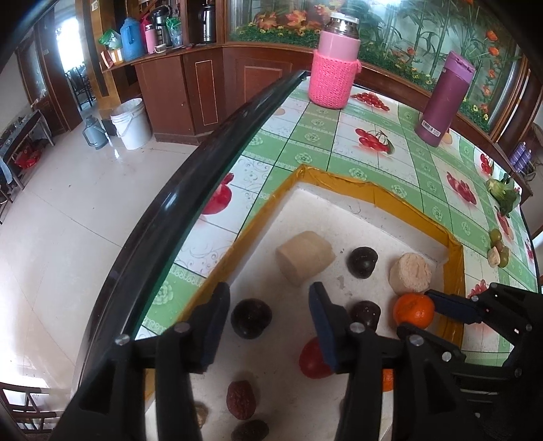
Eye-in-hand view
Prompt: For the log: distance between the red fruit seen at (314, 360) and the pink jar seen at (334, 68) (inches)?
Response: approximately 14.7 in

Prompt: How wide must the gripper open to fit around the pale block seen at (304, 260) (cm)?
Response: approximately 4.2 cm

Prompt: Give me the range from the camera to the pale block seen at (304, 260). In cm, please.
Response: approximately 14.0 cm

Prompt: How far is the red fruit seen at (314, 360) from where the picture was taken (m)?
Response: approximately 0.109 m

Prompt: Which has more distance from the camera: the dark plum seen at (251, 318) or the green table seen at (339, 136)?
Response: the green table

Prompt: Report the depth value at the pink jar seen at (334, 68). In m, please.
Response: approximately 0.242 m

